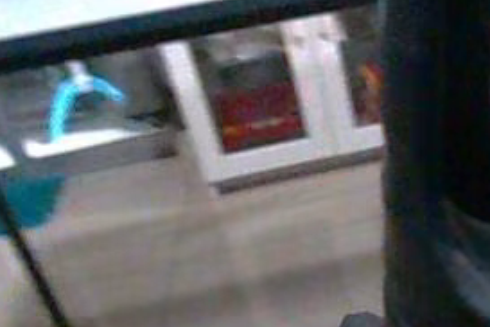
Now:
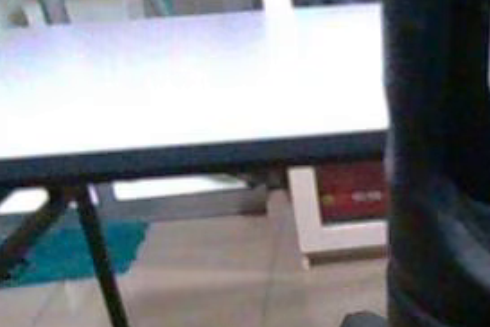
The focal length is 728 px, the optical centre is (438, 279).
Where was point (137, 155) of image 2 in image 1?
out of view
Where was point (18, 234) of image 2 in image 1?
out of view
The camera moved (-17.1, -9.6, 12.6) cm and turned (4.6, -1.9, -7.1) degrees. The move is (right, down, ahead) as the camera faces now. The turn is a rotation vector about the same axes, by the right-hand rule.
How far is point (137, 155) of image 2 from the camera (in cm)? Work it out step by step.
Same point in image 1: out of view, so can't triangulate
Depth ≈ 52.1 cm
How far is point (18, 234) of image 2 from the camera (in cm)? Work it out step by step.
Same point in image 1: out of view, so can't triangulate
Depth ≈ 90.0 cm
